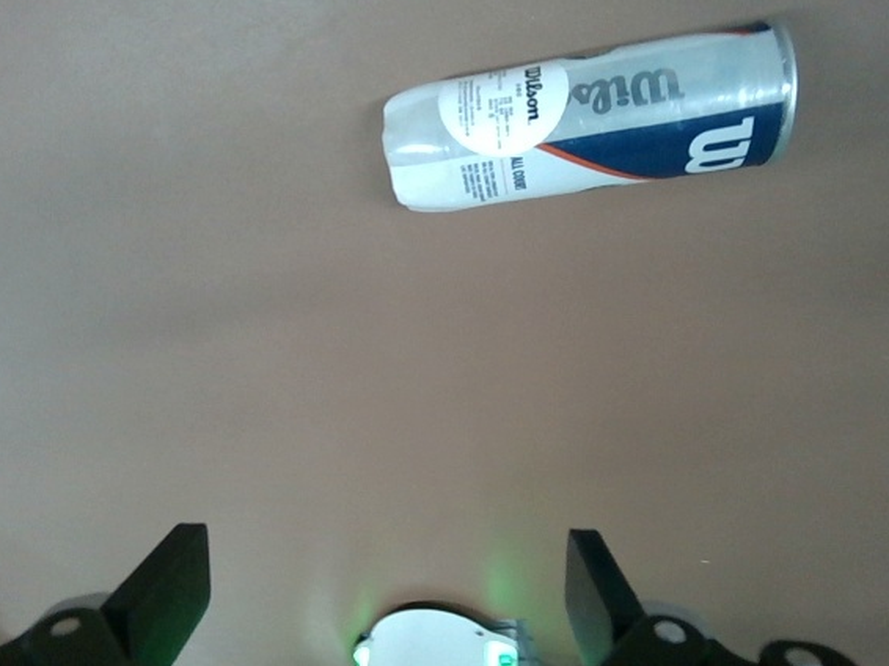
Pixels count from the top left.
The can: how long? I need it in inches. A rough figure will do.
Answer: 8 inches.
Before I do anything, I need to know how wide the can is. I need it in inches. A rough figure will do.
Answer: 3 inches.
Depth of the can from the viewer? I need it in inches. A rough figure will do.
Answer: 12 inches.
